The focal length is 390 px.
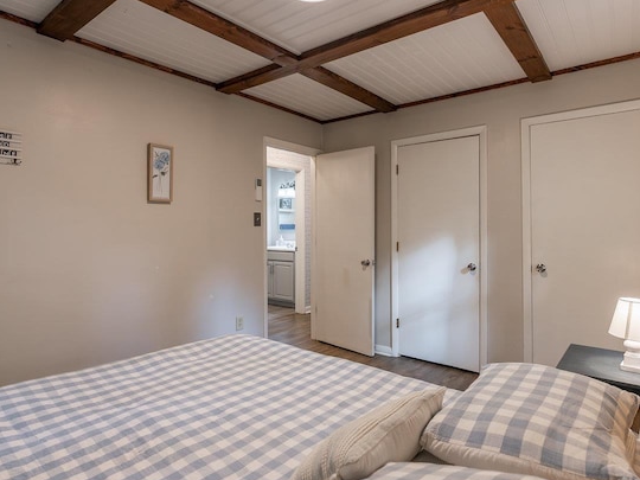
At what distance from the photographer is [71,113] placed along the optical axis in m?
2.35

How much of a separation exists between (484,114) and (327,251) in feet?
6.54

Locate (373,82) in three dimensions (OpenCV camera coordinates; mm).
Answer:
(432, -1262, 3036)

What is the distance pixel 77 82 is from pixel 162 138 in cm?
61

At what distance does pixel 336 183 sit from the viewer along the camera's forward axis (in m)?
4.05

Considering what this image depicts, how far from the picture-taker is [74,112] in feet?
7.74

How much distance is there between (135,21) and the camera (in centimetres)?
213

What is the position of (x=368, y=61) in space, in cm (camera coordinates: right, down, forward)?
(33, -125, 264)

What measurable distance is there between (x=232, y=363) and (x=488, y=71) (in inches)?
105

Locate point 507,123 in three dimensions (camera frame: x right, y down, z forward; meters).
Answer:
(1.52, -0.94, 3.08)

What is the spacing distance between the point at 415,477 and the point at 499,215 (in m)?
2.75

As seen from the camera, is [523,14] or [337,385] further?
[523,14]

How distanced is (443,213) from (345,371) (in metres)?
2.06

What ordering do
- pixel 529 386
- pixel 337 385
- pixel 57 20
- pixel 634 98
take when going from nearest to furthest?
pixel 529 386
pixel 337 385
pixel 57 20
pixel 634 98

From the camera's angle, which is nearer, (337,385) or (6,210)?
(337,385)

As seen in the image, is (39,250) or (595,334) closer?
(39,250)

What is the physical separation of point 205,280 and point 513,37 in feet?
8.79

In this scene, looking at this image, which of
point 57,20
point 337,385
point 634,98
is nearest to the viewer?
point 337,385

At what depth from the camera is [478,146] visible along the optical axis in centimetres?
322

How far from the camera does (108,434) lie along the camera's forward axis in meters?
1.22

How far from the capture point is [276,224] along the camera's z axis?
713cm

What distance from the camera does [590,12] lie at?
2015 millimetres

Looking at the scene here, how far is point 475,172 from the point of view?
324 centimetres
